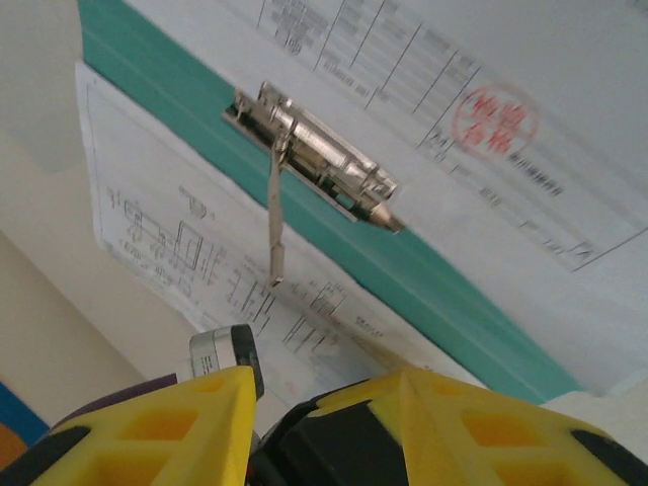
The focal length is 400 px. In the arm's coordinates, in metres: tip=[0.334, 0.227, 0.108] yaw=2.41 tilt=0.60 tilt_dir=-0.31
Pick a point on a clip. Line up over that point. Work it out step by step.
Clip: at (315, 158)
Spot straight below the gripper: (452, 201)
Error right in the image ≈ -0.063 m
Error up in the image ≈ 0.001 m
Image right, in the arm's axes = (cos(yaw), sin(yaw)) = (cos(2.41), sin(2.41)) = (-0.744, 0.668)
Image up, in the arm's axes = (-sin(yaw), cos(yaw)) = (-0.668, -0.744)
Move = error right · image right + error up · image up = -0.063 · (-0.744, 0.668) + 0.001 · (-0.668, -0.744) = (0.046, -0.043) m
New position = tip + move = (0.334, 0.227) + (0.046, -0.043) = (0.380, 0.184) m
Length of the move = √(0.046² + (-0.043)²) = 0.063 m
Already lined up (within 0.02 m)? 0.063 ≥ 0.02, so no
